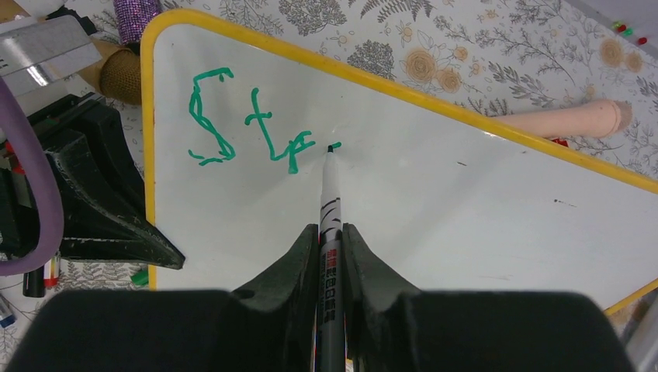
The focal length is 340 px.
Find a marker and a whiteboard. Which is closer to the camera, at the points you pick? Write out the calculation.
Marker: pixel (330, 332), depth ≈ 9.3 cm
Whiteboard: pixel (483, 215), depth ≈ 20.8 cm
Comparison: 9.3 < 20.8
Closer: marker
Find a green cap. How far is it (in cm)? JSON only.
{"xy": [140, 278], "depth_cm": 32.3}
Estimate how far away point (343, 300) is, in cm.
10.0
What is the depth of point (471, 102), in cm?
41.3
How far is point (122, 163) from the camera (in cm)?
22.7
